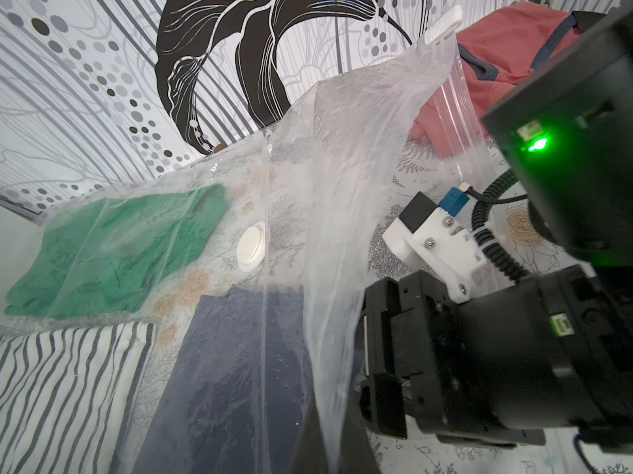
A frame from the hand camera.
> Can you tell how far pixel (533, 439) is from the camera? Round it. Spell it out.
Twelve centimetres
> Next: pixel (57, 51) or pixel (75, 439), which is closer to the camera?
Pixel (75, 439)
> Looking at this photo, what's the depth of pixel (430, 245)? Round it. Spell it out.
Eighteen centimetres
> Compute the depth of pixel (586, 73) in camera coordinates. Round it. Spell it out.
Six centimetres
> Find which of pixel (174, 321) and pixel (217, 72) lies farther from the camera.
Pixel (217, 72)
